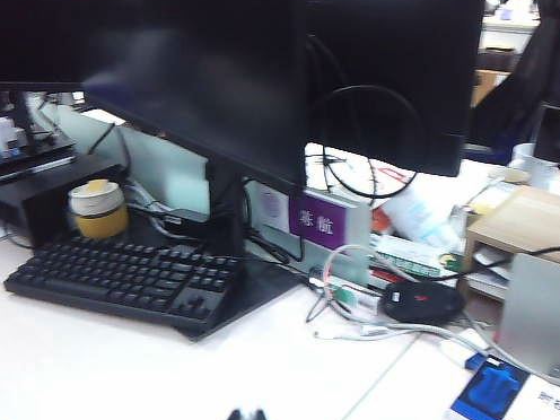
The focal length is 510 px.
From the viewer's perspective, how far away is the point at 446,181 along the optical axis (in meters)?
0.875

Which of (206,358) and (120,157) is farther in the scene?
(120,157)

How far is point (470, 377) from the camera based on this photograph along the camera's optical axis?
2.106 ft

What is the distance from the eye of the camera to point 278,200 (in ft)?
2.685

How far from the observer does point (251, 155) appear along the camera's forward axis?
0.577 meters

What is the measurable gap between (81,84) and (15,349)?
1.499 feet

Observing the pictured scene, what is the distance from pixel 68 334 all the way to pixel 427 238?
0.549 meters

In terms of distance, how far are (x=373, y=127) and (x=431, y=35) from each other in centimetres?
15.9

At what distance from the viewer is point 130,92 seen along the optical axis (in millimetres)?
768

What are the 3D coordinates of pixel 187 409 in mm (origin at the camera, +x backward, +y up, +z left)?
(-611, -236, 109)

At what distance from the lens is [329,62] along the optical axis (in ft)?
2.495

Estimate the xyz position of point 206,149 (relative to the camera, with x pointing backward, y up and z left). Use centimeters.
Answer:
(-64.5, 7.5, 9.2)

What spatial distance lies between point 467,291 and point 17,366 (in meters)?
0.622

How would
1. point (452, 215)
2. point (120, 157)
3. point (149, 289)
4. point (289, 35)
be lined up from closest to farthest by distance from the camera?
point (289, 35) < point (149, 289) < point (452, 215) < point (120, 157)

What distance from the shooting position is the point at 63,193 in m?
0.920

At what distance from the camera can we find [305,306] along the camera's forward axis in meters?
0.781

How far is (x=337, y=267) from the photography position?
31.19 inches

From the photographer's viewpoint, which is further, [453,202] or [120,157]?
[120,157]

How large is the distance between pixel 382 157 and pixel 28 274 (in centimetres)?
58.0

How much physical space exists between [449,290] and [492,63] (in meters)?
3.277

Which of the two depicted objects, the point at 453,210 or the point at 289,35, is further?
the point at 453,210

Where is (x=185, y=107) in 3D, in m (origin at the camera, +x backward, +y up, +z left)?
(-0.655, 0.129, 0.119)

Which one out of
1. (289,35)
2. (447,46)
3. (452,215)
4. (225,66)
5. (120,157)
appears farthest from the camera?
(120,157)
